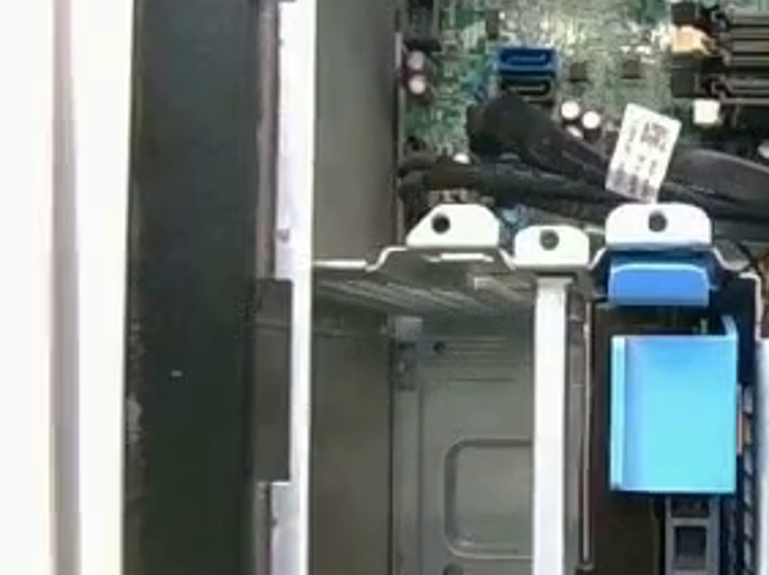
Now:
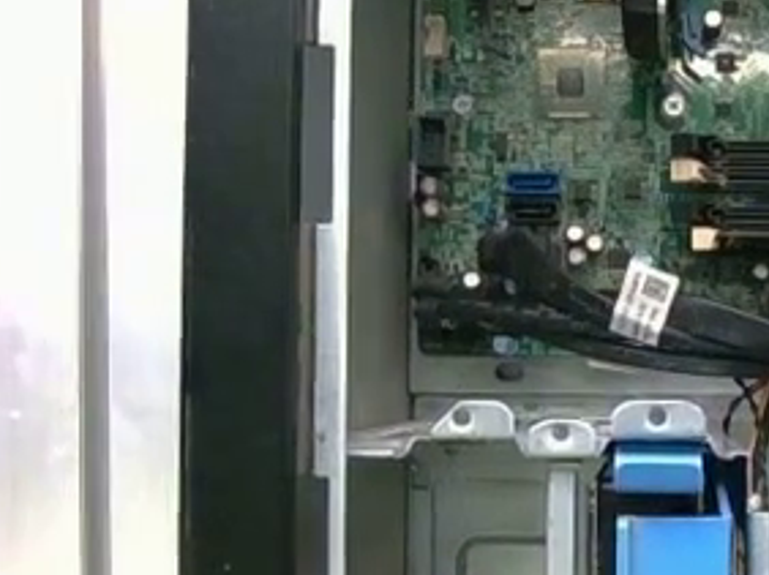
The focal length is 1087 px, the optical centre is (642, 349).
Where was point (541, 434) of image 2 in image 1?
[527, 242]
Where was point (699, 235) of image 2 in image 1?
[702, 109]
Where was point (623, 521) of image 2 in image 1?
[618, 342]
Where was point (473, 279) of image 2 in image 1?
[462, 158]
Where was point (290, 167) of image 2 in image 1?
out of view
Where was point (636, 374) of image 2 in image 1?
hidden
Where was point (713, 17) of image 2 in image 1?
out of view
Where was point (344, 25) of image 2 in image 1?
out of view
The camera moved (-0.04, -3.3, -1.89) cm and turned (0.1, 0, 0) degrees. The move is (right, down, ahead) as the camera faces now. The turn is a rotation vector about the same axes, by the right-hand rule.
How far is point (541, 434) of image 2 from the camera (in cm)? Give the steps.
Same point in image 1: (527, 242)
Lens distortion: small
Corrected for the turn = (527, 242) rotated by (-0.1, 0, 0) degrees = (527, 244)
Parallax in y = 244 − 434 = -190 px
Pixels from centre = 244 − 349 = -105 px
Depth = (focal length × move down − pixels from centre × move ahead) ÷ parallax = (1087 × (-3.3) − (-105) × (-1.89)) ÷ (-190) = (-3587.1 − 198.45) ÷ (-190) = -3785.55 ÷ (-190) = 19.9 cm
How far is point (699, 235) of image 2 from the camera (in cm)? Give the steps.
Same point in image 1: (702, 109)
Lens distortion: small
Corrected for the turn = (702, 109) rotated by (-0.1, 0, 0) degrees = (702, 111)
Parallax in y = 111 − 235 = -124 px
Pixels from centre = 111 − 349 = -238 px
Depth = (focal length × move down − pixels from centre × move ahead) ÷ parallax = (1087 × (-3.3) − (-238) × (-1.89)) ÷ (-124) = (-3587.1 − 449.82) ÷ (-124) = -4036.92 ÷ (-124) = 32.6 cm
